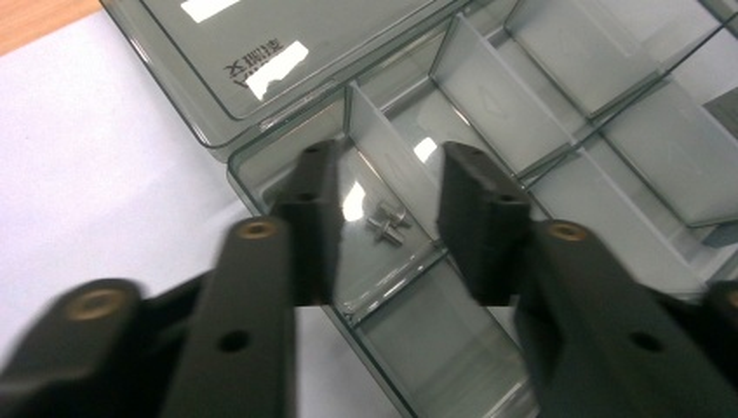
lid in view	Yes
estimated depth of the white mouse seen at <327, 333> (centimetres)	Not visible
